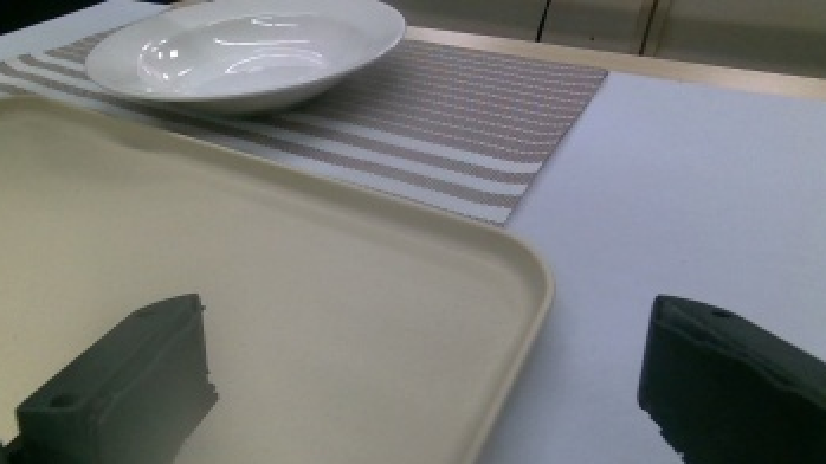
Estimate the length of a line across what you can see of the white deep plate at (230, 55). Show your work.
True size ≈ 19.0 cm
Edge pixels: (88, 56), (377, 56)
Apparent size = 377 - 88 = 289 px
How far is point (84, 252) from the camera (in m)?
0.227
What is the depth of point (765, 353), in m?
0.071
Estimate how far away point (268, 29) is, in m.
0.402
